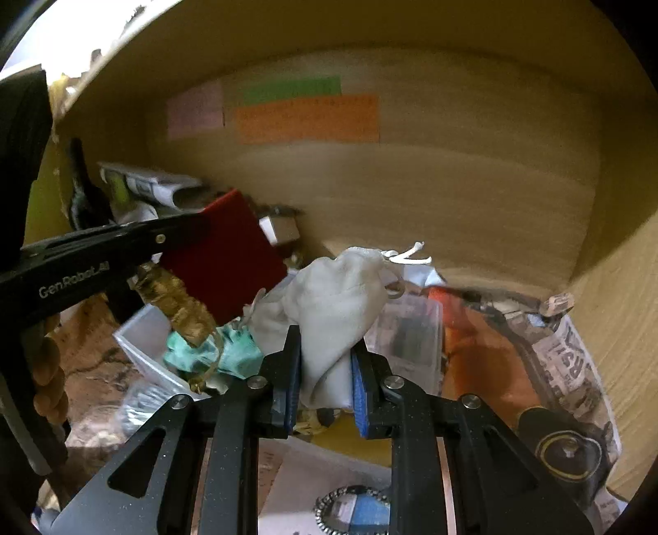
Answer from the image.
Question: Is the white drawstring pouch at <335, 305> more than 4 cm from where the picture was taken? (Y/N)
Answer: Y

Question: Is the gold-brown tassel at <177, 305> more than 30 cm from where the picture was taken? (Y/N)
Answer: N

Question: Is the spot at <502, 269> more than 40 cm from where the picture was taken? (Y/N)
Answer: N

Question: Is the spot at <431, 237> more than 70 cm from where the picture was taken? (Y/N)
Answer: N

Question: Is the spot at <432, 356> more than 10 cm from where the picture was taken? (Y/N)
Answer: Y

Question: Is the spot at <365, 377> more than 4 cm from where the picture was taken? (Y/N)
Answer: Y

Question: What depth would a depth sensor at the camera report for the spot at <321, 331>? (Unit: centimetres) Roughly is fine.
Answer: Roughly 10 cm

